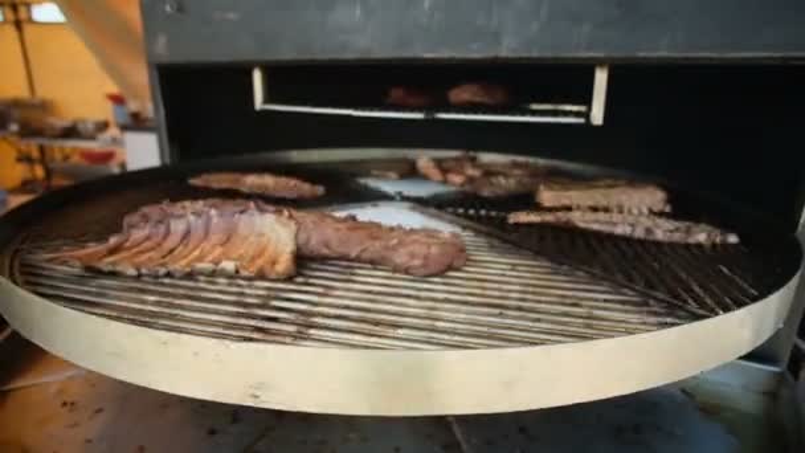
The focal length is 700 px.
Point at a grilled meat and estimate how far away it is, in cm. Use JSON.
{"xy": [258, 243], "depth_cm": 91.3}
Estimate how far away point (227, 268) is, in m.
0.840
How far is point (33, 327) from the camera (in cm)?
74.4
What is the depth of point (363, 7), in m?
1.162
